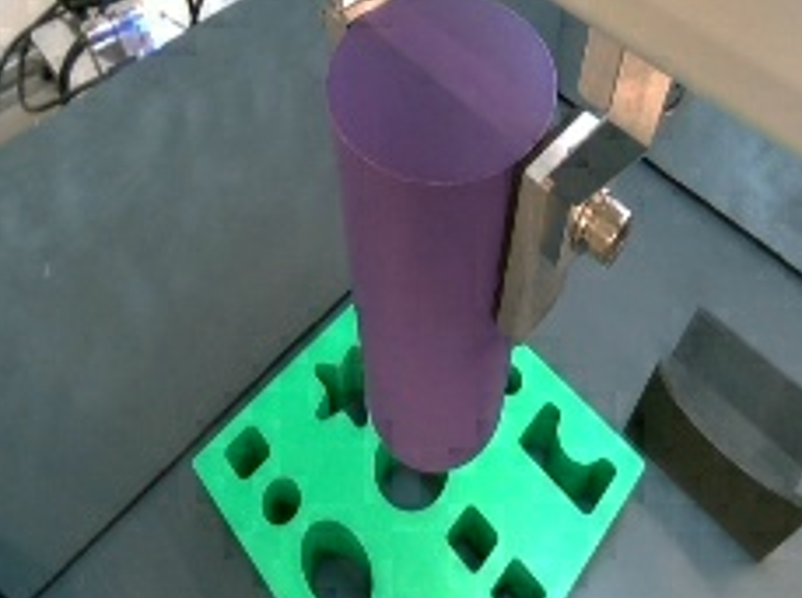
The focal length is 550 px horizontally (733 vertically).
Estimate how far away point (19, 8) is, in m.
0.716
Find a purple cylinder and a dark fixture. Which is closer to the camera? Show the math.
Purple cylinder: at (429, 243), depth ~ 11.4 cm
Dark fixture: at (733, 424), depth ~ 45.7 cm
Depths: 11.4 < 45.7
Closer: purple cylinder
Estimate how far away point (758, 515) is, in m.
0.389
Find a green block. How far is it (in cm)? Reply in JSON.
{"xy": [285, 487], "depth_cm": 39.1}
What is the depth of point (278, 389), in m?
0.419
